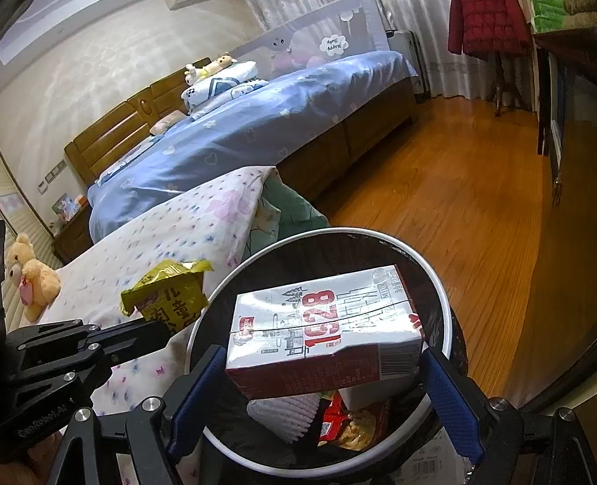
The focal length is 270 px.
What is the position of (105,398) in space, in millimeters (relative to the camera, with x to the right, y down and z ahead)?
(-182, 132, 170)

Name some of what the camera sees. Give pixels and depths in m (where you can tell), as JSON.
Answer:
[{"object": "white paper cup case", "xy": [284, 417], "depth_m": 0.202}, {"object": "teddy bear", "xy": [31, 276]}]

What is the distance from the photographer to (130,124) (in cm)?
203.0

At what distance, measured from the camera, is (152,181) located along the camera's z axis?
2.126 ft

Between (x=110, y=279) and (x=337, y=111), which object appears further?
(x=337, y=111)

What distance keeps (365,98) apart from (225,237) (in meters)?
1.123

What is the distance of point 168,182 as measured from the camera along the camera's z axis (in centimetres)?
66.6

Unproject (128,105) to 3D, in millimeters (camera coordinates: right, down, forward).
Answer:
(-1622, -1337, 1968)

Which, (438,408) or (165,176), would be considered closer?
(438,408)

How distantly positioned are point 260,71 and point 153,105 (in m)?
1.071

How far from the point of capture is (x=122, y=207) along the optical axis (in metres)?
0.609

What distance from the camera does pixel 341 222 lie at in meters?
1.011

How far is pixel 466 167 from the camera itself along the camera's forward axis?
1.015 metres

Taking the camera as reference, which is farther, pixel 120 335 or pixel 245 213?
pixel 245 213

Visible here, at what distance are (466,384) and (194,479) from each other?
187mm

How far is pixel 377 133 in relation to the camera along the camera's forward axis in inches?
50.00

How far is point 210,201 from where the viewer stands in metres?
0.354

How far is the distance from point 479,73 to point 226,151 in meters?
2.081
